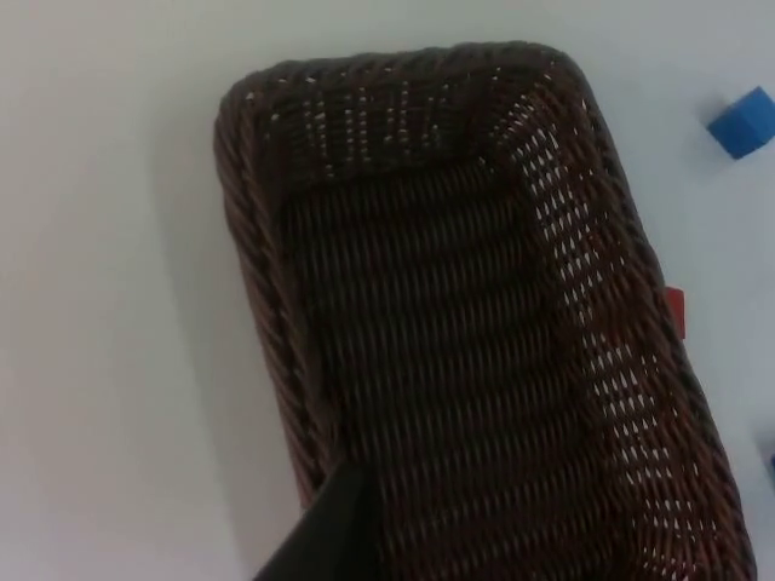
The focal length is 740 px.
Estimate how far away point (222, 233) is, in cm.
36.9
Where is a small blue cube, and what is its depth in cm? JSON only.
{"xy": [744, 127], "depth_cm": 46.1}
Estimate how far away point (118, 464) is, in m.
0.328
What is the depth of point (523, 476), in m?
0.374
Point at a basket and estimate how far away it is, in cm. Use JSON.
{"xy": [453, 277], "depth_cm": 38.7}
